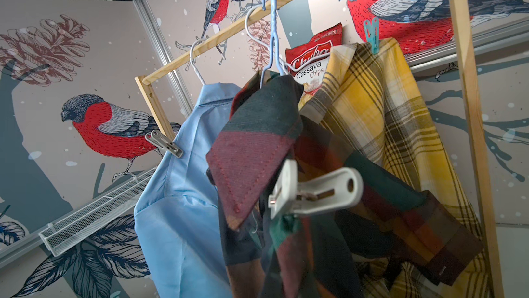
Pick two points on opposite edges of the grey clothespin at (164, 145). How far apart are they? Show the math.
Real size ~ 6.0 cm
Edges: (150, 133), (179, 157)
Size in pixels = sqrt((179 - 150)**2 + (157 - 133)**2) = 38 px
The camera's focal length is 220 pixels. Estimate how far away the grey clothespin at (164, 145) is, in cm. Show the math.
Distance = focal length * real size / size in pixels = 220 * 6.0 / 38 = 34.7 cm
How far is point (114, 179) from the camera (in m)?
0.720
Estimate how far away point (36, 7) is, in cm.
63.6
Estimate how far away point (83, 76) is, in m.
0.697
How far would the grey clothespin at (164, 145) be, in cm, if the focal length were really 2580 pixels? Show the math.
Distance = focal length * real size / size in pixels = 2580 * 6.0 / 38 = 407.4 cm
